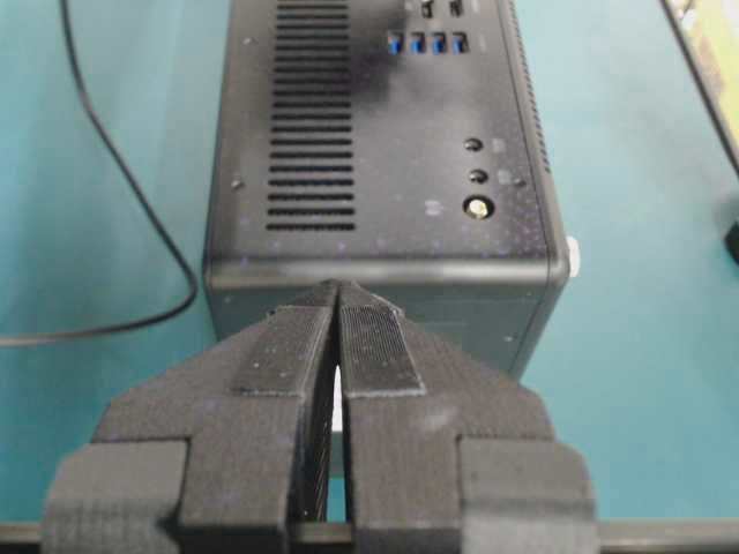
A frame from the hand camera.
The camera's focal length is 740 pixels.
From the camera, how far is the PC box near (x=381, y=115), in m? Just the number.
0.266

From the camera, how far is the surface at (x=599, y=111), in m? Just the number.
0.542

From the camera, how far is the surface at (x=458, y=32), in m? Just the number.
0.292

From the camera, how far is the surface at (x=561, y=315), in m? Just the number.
0.445

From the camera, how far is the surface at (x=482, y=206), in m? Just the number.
0.246

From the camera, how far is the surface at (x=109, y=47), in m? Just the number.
0.556

